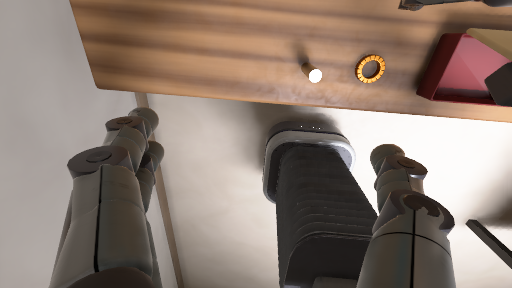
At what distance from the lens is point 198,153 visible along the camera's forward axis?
1388 mm

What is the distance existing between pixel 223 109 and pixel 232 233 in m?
1.133

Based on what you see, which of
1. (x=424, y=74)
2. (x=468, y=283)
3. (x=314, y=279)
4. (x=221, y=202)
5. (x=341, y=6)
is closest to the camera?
(x=341, y=6)

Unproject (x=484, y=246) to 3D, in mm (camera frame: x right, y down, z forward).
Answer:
(1888, 847, 1664)

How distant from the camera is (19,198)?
0.619m

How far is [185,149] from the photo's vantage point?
54.29 inches

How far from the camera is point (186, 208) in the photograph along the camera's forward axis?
65.01 inches

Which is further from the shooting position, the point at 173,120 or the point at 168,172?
the point at 168,172

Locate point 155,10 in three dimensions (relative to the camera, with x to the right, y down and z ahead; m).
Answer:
(-0.182, -0.242, 0.364)

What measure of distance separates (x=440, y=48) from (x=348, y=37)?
15.9cm

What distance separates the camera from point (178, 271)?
201.8 centimetres

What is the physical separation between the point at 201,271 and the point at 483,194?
2.456 metres

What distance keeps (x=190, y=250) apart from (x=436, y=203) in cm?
220.4

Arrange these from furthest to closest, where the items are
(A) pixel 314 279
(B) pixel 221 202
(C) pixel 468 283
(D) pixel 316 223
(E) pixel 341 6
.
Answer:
(C) pixel 468 283
(B) pixel 221 202
(A) pixel 314 279
(D) pixel 316 223
(E) pixel 341 6

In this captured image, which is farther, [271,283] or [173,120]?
[271,283]

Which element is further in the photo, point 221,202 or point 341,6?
point 221,202

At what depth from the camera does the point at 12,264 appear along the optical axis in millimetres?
616

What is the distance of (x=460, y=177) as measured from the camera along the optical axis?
1360 millimetres

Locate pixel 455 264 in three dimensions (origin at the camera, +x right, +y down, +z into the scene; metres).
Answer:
(1.778, 1.074, 1.794)

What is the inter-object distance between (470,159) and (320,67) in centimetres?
155.8

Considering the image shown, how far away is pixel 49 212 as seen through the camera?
2.343ft

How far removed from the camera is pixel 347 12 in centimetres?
34.9

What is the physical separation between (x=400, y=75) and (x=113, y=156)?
0.483 metres
